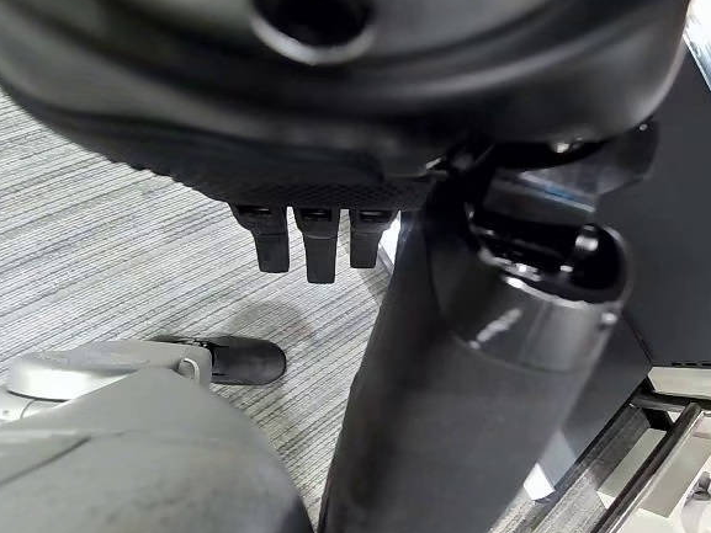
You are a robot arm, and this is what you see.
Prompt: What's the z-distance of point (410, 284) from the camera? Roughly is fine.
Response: Its depth is about 3 inches.

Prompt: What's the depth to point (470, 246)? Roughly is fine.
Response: Somewhere near 3 inches.

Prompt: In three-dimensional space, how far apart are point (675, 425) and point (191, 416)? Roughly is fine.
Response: Approximately 29 inches.

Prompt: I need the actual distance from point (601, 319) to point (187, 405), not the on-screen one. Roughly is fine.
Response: Best guess: 8 inches.

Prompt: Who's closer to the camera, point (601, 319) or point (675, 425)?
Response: That's point (601, 319).

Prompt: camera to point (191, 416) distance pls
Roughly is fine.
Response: Roughly 7 inches.

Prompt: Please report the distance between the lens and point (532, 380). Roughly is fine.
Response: I'd estimate 3 inches.

